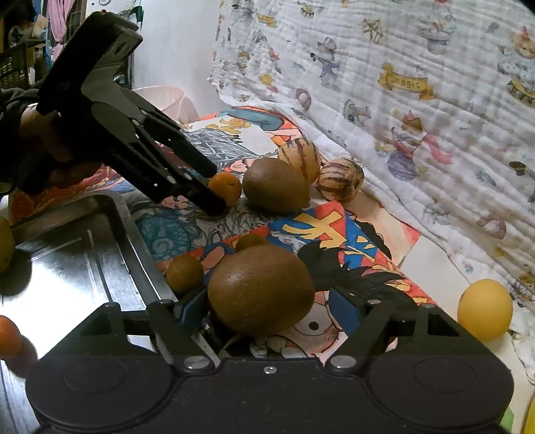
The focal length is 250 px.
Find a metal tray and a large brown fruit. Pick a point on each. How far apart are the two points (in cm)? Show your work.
Metal tray: pixel (82, 255), depth ≈ 17.1 cm
Large brown fruit: pixel (260, 291), depth ≈ 12.8 cm
Gap across the image ≈ 15.8 cm
Depth gap = 17.1 − 12.8 = 4.3 cm
Straight-line distance = √(gap across the image² + depth gap²) = √(15.8² + 4.3²) = 16.4 cm
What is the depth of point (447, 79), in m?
0.169
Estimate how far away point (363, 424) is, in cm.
3.4
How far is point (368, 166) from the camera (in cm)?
28.5
